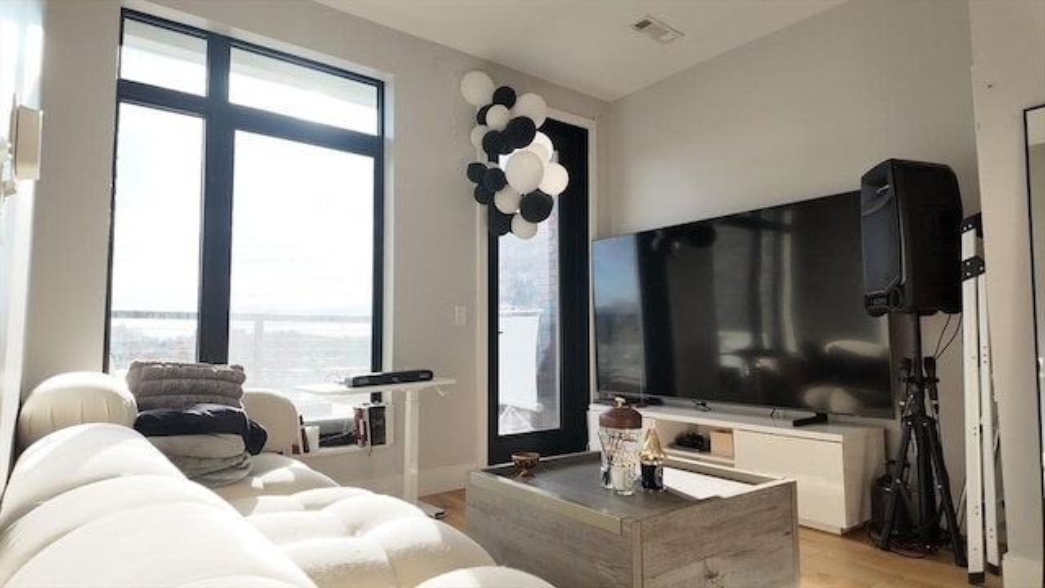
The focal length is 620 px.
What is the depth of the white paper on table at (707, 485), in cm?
196.8
